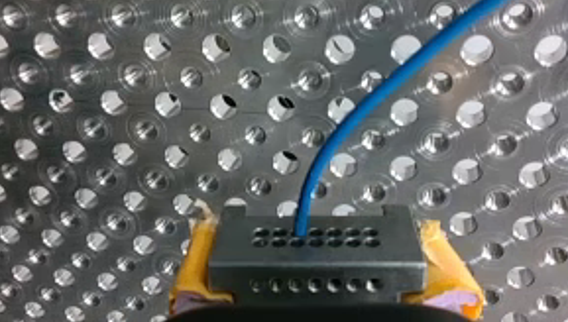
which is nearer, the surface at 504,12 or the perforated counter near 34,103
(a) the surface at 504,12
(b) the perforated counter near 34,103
(a) the surface at 504,12
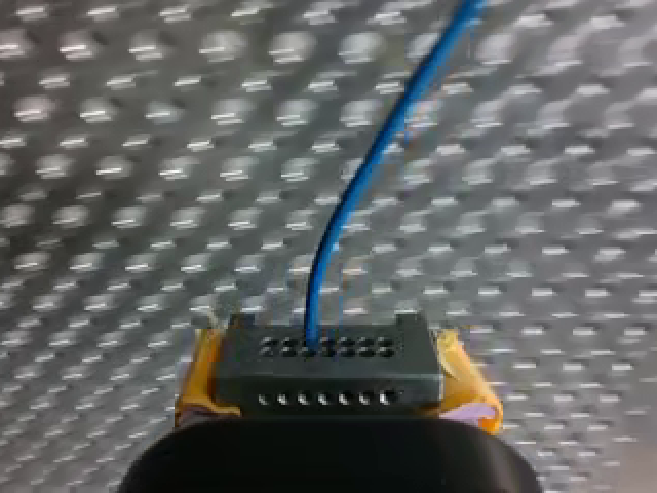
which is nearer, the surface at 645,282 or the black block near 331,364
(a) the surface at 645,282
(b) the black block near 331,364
(b) the black block near 331,364
